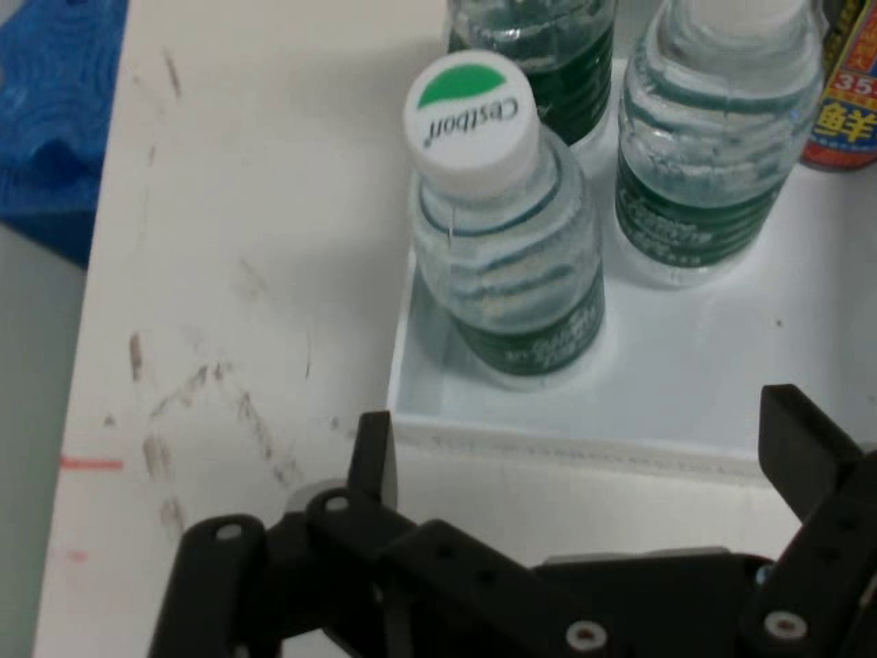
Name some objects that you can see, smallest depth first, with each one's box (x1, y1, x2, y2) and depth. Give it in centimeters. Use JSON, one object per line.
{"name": "clear plastic water bottle", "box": [404, 51, 604, 382], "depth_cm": 23.5}
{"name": "clear plastic water bottle", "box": [615, 0, 822, 285], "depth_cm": 23.6}
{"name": "clear plastic water bottle", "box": [448, 0, 615, 145], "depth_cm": 29.4}
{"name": "red and yellow can", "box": [804, 0, 877, 170], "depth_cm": 34.9}
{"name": "white tray", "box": [388, 63, 877, 478], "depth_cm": 36.5}
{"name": "blue plastic object", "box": [0, 0, 127, 265], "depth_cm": 53.7}

